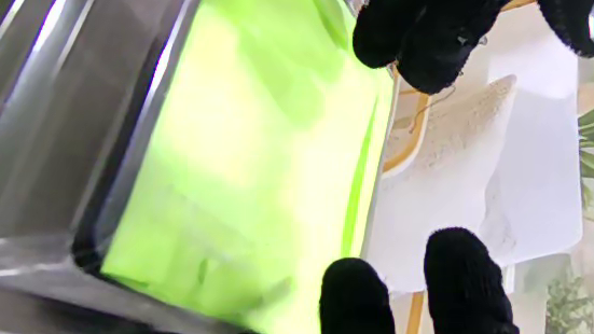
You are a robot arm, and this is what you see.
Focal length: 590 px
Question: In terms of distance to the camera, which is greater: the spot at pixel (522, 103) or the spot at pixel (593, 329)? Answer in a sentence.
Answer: The spot at pixel (522, 103) is the farther one.

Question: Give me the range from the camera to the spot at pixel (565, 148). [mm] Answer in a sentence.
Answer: It's about 480mm away.

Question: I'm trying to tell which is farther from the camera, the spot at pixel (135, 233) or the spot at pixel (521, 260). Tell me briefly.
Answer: The spot at pixel (521, 260).

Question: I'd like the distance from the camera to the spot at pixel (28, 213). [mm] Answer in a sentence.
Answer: The camera is 123mm from the spot at pixel (28, 213).

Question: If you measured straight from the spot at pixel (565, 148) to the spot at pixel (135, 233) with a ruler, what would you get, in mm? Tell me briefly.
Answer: roughly 441mm

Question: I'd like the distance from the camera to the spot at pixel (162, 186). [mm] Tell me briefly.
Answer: Somewhere near 133mm.

